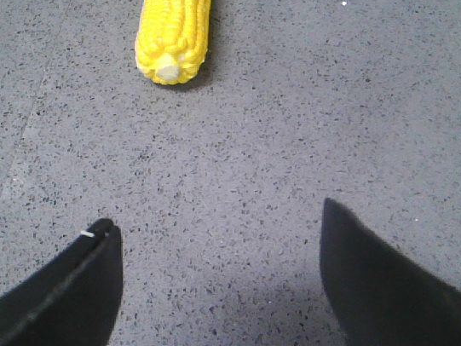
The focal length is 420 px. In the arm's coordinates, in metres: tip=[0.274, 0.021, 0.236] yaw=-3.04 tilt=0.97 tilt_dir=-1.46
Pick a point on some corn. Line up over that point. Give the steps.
Corn: at (175, 9)
Going straight down, the gripper lands at: (234, 330)
Offset right in the image: about -0.030 m
Offset up in the image: about 0.184 m
Image right, in the arm's axes = (cos(yaw), sin(yaw)) = (cos(-3.04), sin(-3.04)) = (-0.995, -0.101)
Image up, in the arm's axes = (-sin(yaw), cos(yaw)) = (0.101, -0.995)
Move = offset right * image right + offset up * image up = -0.030 * (-0.995, -0.101) + 0.184 * (0.101, -0.995) = (0.048, -0.180) m
Goal = tip + move = (0.274, 0.021) + (0.048, -0.180) = (0.322, -0.159) m
Distance to move = sqrt(0.048^2 + (-0.180)^2) = 0.186 m
Lined up to begin with (within 0.02 m)? 0.186 >= 0.02, so no
